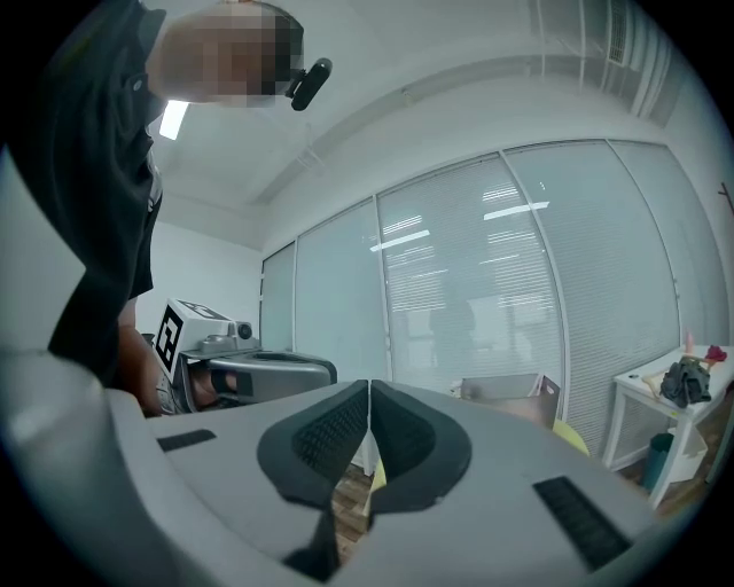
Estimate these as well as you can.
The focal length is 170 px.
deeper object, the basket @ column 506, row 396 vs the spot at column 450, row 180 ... the spot at column 450, row 180
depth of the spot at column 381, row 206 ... 1.37 m
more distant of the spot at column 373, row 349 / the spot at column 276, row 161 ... the spot at column 276, row 161
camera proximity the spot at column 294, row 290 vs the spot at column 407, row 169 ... the spot at column 407, row 169
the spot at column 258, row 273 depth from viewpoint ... 2.37 m
